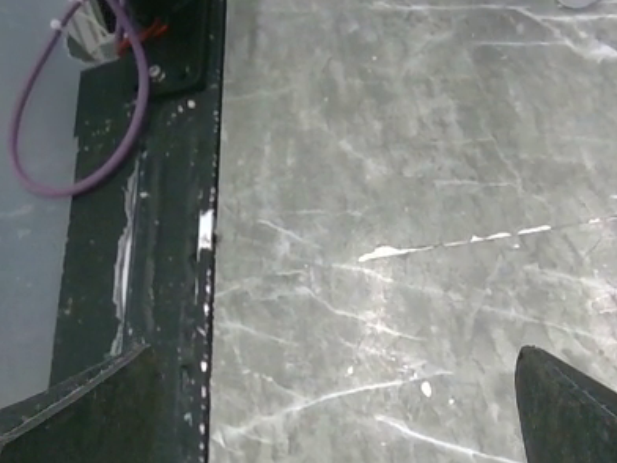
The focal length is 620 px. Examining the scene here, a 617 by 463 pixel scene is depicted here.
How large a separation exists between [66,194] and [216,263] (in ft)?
0.477

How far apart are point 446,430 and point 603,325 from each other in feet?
0.330

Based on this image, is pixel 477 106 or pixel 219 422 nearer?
pixel 219 422

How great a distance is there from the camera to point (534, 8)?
0.410 metres

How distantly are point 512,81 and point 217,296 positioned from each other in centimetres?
23.3

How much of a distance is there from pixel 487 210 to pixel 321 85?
0.509ft

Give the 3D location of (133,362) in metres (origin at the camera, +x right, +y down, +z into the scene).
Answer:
(-0.038, 0.029, 0.135)

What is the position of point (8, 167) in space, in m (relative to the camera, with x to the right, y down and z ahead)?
(-0.240, -0.050, 0.522)

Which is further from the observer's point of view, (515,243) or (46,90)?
(46,90)

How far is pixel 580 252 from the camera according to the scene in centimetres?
33.3

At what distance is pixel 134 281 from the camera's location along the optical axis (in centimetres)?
43.0

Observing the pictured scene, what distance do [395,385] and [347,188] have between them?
13.3 centimetres

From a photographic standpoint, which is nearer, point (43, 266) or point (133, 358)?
point (133, 358)

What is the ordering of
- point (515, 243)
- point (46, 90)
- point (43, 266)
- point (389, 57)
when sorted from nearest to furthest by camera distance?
point (515, 243), point (389, 57), point (43, 266), point (46, 90)

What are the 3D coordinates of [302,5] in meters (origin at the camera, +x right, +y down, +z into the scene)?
(-0.003, -0.170, 0.485)

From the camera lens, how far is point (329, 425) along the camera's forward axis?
1.125ft

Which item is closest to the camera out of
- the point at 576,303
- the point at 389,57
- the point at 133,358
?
the point at 133,358

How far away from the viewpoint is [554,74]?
15.13 inches

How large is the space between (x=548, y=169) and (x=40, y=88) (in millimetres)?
419

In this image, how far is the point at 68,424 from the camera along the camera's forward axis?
0.105 m

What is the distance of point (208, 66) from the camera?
19.30 inches

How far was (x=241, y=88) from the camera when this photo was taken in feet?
1.548

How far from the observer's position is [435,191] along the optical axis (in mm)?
380
